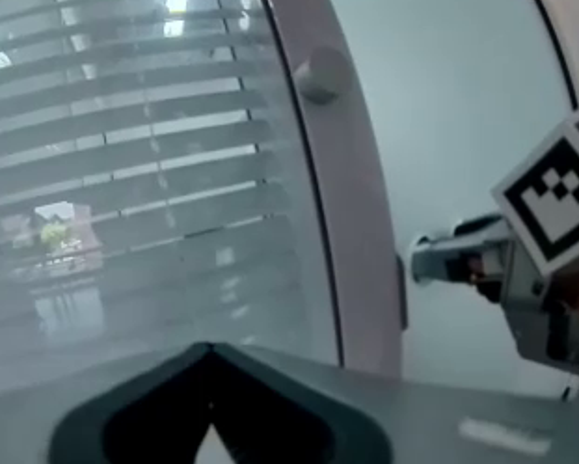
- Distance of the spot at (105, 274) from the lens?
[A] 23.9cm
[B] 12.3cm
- B
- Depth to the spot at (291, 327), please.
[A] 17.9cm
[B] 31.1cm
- A
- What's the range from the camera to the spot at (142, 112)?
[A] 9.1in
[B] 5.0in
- B
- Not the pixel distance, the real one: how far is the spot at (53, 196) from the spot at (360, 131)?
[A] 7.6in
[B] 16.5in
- A
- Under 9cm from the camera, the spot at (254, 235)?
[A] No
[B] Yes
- A
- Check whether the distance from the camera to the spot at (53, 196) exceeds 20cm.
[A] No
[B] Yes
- A
